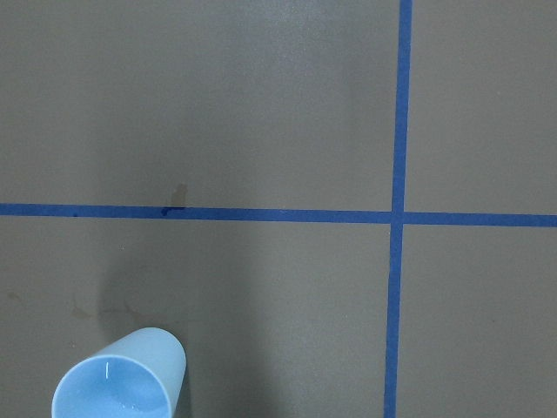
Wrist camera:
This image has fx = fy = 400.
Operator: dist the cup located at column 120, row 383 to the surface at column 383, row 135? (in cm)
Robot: approx. 28.9 centimetres
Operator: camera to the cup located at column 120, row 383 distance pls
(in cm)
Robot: approx. 31.9 centimetres
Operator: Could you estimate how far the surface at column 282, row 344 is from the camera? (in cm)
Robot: approx. 33.5 centimetres
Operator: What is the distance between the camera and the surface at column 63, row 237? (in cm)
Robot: approx. 33.2 centimetres
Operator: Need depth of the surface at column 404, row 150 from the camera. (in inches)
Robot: approx. 12.8 inches
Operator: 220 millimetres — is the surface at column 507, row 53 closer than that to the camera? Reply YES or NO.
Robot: NO
